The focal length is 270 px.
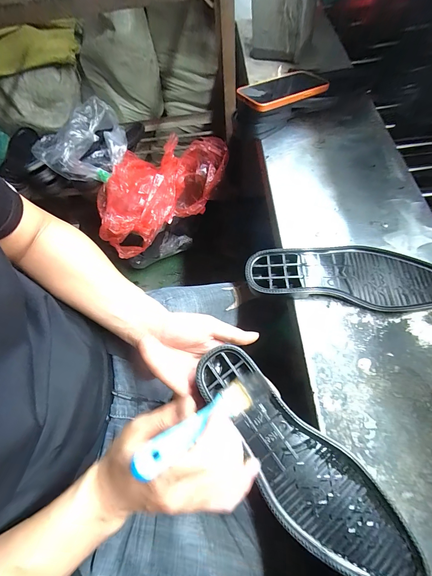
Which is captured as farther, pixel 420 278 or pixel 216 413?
pixel 420 278

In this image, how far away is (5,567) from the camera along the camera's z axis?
0.228m

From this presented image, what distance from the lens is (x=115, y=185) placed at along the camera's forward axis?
0.751 metres

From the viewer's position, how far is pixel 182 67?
972mm

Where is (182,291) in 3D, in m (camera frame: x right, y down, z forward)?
(-0.069, 0.008, 0.556)

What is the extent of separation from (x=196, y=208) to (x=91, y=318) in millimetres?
577

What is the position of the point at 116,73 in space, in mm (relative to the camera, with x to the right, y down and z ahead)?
(-346, -741, 928)

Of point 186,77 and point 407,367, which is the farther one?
point 186,77

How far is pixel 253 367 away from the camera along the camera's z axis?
310mm

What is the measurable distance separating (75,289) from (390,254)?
44.7 cm

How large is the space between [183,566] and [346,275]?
1.505 ft

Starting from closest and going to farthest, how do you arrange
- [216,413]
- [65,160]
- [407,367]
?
[216,413] → [407,367] → [65,160]

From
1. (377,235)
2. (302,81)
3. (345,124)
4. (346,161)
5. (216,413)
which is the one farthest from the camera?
(302,81)

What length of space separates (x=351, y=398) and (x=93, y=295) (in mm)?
348

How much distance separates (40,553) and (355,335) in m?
0.387

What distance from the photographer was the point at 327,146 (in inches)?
19.84

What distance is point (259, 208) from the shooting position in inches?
37.87

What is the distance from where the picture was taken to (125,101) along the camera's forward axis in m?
1.007

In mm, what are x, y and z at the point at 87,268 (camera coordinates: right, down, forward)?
(-184, -29, 383)

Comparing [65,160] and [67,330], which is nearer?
[67,330]

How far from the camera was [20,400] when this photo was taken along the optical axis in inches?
9.95

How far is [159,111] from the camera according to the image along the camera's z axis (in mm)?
1058

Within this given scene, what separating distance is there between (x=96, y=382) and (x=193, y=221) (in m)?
0.846
